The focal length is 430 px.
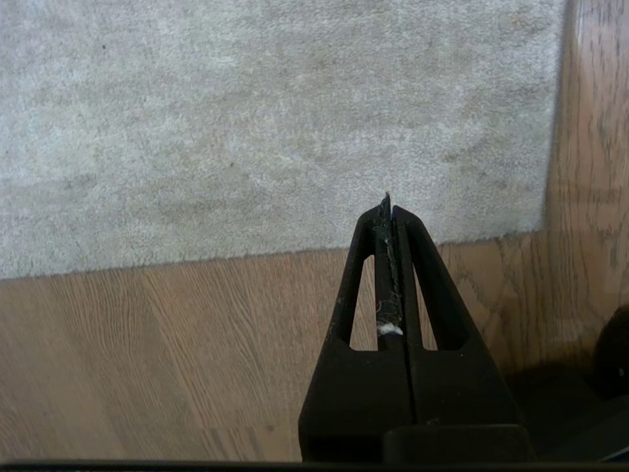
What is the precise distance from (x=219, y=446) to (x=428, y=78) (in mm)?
602

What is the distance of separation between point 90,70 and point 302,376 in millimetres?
436

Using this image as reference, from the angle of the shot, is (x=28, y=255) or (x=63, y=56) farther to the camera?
(x=28, y=255)

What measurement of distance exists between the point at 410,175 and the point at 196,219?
0.803ft

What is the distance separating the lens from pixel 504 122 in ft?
1.342

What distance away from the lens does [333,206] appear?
46.8 cm

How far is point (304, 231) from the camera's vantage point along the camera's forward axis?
0.484 metres

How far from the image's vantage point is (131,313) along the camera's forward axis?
0.573 metres

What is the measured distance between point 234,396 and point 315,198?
1.076 feet

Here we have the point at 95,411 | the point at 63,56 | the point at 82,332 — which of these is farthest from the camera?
the point at 95,411

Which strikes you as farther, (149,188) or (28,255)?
(28,255)

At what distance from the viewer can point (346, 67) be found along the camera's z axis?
0.412 m

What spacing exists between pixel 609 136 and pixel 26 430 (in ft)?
3.036

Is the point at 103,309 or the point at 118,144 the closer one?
the point at 118,144

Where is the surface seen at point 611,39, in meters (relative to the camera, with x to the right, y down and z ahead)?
(0.283, -0.188, 0.379)

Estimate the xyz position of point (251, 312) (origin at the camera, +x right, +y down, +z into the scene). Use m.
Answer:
(-0.080, 0.099, 0.547)

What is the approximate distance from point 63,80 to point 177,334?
0.323 m

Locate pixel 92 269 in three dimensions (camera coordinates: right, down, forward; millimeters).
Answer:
(-271, 42, 544)

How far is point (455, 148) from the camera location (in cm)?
42.5

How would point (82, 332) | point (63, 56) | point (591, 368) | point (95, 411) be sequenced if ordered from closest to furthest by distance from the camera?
point (63, 56) → point (591, 368) → point (82, 332) → point (95, 411)

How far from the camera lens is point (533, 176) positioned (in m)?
0.426

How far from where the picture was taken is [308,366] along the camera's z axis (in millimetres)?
573

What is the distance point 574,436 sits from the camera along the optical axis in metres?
0.332
